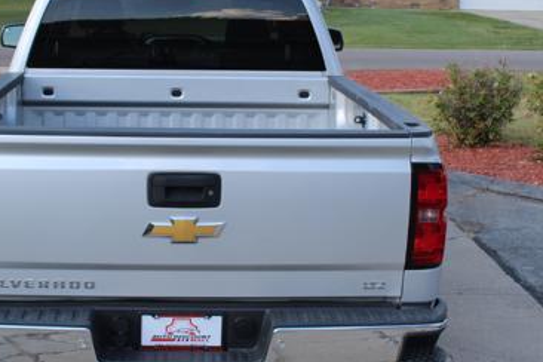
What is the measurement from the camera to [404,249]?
11.6 feet

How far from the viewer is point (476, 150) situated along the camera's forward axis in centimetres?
1028

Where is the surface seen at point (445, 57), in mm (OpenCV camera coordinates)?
(4094, -2920, 22403)

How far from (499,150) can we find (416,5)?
107ft

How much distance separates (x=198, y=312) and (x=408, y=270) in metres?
0.81

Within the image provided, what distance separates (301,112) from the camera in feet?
17.8

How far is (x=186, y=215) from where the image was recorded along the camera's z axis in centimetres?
340

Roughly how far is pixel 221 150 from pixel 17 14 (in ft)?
113

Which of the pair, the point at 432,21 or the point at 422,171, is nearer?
the point at 422,171

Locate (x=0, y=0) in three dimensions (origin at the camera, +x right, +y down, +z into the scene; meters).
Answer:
(-13.69, -9.12, 46.73)

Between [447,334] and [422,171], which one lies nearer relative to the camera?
[422,171]

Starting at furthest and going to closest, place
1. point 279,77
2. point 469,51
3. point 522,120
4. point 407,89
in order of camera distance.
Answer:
point 469,51 > point 407,89 > point 522,120 > point 279,77

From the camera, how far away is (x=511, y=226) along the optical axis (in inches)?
302

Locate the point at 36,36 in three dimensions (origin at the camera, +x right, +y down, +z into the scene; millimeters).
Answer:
(-1336, -822, 5269)

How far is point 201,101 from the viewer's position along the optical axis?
535cm

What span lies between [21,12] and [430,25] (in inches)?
645

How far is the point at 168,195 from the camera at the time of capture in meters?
3.38

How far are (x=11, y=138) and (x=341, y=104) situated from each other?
7.55 ft

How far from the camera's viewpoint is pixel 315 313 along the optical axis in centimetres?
356

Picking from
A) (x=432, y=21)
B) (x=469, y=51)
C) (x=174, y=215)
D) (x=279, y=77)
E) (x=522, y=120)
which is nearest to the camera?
(x=174, y=215)

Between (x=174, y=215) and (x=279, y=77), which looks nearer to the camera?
(x=174, y=215)

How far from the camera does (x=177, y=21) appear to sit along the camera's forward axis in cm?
551

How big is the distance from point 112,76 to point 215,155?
6.85 feet
